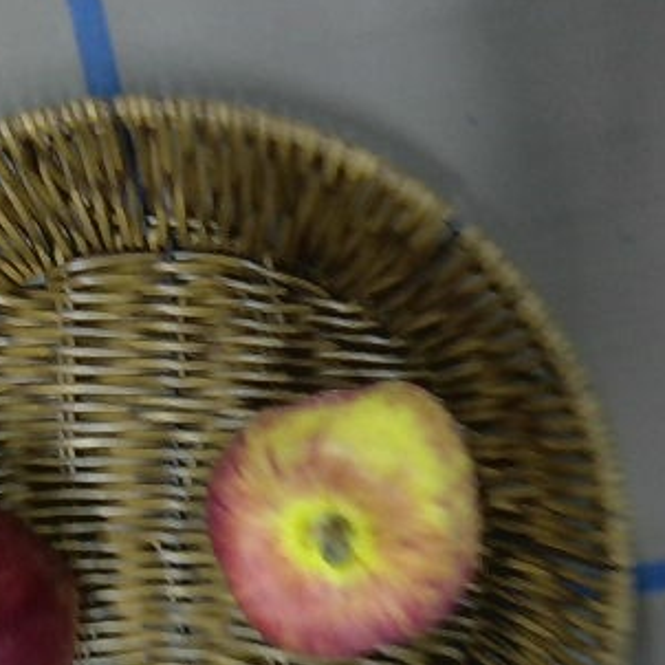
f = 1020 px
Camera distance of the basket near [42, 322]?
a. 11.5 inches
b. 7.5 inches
a
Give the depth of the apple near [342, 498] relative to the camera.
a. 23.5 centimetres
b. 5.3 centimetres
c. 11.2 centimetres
a
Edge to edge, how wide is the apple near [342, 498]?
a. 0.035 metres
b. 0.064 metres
b
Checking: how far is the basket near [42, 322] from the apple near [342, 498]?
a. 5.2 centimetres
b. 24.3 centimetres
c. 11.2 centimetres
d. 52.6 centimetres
c
